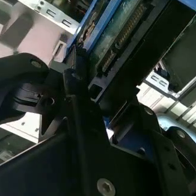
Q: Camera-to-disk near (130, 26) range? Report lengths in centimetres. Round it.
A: 12
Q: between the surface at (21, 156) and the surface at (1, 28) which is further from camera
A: surface at (1, 28)
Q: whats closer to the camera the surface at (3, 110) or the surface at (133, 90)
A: surface at (3, 110)
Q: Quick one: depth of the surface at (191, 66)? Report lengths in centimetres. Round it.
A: 37
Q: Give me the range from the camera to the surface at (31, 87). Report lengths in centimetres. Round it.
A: 11
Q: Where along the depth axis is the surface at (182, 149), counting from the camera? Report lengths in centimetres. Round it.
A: 11
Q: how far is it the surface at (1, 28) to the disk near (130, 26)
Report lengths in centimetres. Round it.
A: 37
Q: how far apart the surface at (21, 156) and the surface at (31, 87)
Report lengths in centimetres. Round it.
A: 5
